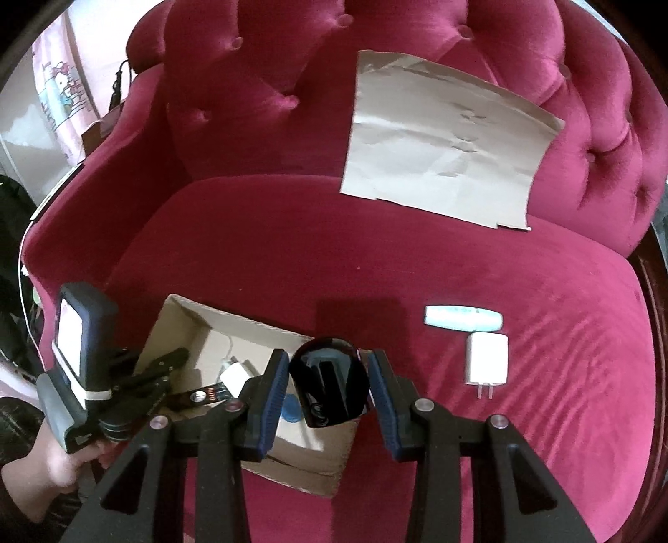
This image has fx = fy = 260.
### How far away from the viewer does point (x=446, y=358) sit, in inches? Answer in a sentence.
The z-distance from the camera to point (x=446, y=358) is 9.5 inches.

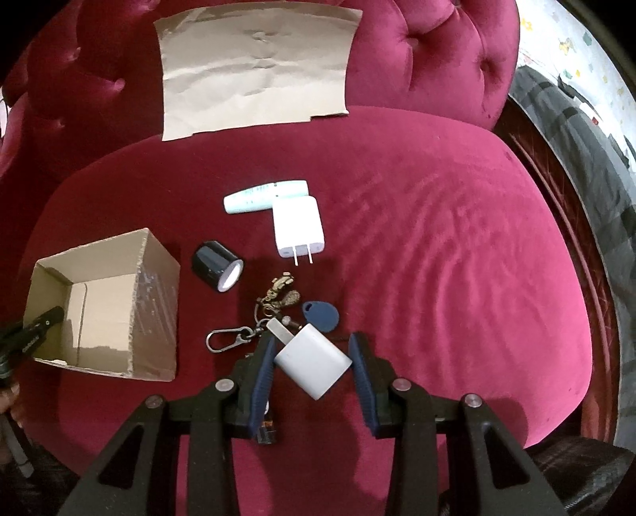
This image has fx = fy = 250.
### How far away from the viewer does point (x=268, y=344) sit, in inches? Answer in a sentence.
The z-distance from the camera to point (x=268, y=344) is 4.1 inches.

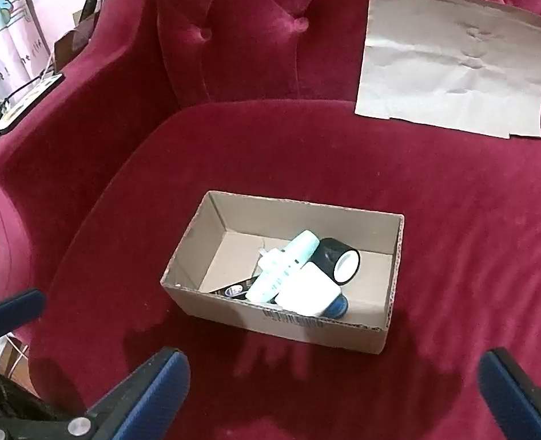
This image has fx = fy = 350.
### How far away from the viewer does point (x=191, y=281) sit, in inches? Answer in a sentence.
The z-distance from the camera to point (x=191, y=281) is 14.7 inches.

